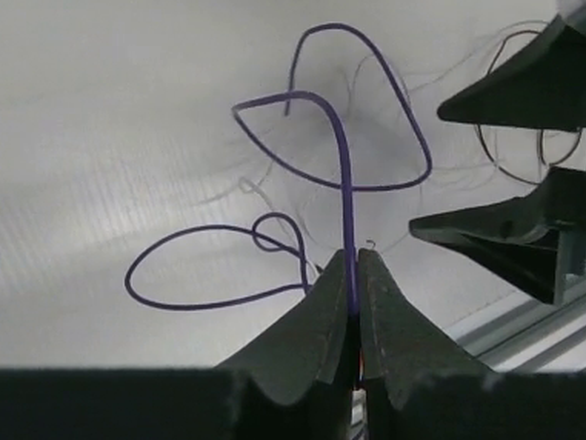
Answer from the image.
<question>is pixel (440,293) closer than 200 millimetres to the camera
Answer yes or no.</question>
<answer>no</answer>
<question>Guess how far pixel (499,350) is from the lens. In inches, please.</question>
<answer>16.3 inches</answer>
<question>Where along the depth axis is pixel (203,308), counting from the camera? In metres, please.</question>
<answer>0.340 metres</answer>
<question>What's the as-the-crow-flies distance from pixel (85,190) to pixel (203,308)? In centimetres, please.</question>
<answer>8.9 centimetres</answer>
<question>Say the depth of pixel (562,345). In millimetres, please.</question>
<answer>436 millimetres</answer>
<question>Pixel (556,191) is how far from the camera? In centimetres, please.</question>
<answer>19.7 centimetres</answer>
